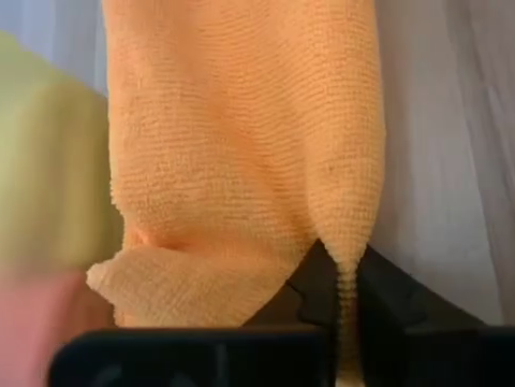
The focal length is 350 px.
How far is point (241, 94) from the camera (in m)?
0.127
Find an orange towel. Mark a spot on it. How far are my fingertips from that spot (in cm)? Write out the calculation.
Where the fingertips would meet: pixel (342, 258), depth ≈ 11.0 cm
Orange towel: pixel (246, 114), depth ≈ 12.5 cm
Forward = object depth - fingertip depth = 12.5 - 11.0 = 1.5 cm
Right of the fingertips ≈ -3.3 cm
Down from the fingertips ≈ -4.9 cm
Distance = √(forward² + right² + down²) = √(1.5² + (-3.3)² + (-4.9)²) = 6.1 cm
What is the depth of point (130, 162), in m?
0.116
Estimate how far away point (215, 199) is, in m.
0.114
